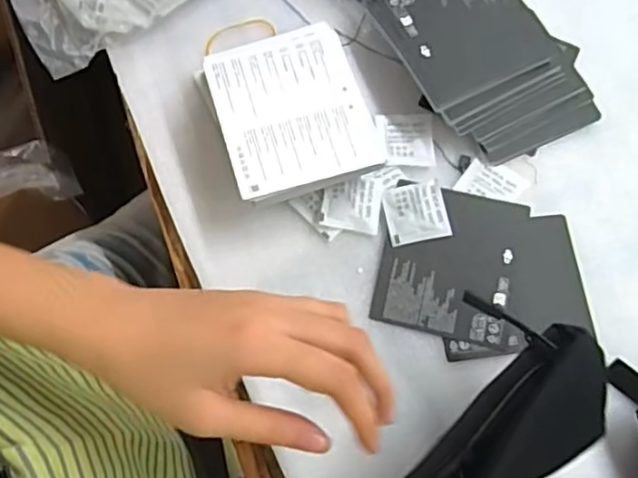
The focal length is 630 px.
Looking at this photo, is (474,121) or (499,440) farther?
(474,121)

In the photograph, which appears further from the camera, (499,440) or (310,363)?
(499,440)

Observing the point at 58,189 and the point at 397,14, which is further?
the point at 58,189

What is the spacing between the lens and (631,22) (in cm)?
49.9

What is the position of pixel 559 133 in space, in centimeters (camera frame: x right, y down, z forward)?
(17.2, -7.5, 45.9)

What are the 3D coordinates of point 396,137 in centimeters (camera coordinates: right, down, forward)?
(5.4, -7.2, 44.6)

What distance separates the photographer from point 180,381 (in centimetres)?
27.6

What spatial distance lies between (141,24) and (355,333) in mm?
295

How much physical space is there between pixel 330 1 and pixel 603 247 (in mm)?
265

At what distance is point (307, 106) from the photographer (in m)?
0.41

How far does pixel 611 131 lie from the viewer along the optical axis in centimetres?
46.5

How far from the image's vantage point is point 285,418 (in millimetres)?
291

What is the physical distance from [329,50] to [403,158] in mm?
89

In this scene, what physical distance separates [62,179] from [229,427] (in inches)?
15.82

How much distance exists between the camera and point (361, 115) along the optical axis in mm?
408

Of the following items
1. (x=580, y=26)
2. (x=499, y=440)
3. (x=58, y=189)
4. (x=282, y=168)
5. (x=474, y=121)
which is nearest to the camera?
(x=499, y=440)

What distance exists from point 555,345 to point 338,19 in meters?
0.29

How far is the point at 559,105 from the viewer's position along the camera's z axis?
455 mm

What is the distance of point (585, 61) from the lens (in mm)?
482

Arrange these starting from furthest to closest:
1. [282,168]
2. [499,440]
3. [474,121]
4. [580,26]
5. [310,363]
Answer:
[580,26], [474,121], [282,168], [499,440], [310,363]

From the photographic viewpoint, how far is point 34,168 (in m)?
0.59

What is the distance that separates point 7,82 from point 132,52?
2.060 feet

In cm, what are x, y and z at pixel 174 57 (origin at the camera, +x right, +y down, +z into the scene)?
(-10.7, -13.4, 46.0)
